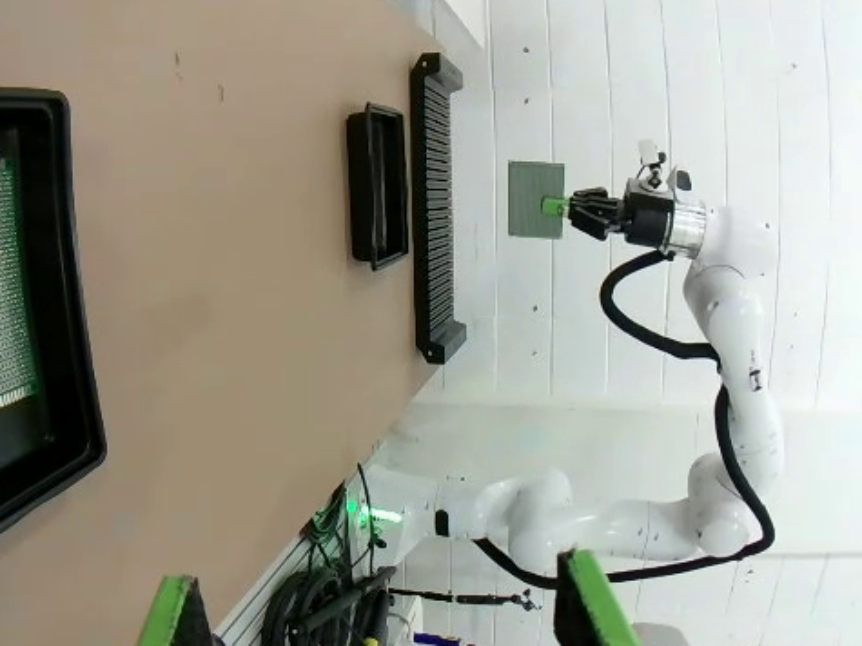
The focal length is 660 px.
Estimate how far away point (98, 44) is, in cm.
31.7
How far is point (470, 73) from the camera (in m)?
2.02
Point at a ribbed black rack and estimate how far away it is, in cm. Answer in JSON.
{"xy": [434, 77], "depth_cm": 92.6}
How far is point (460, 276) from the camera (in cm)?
221.6
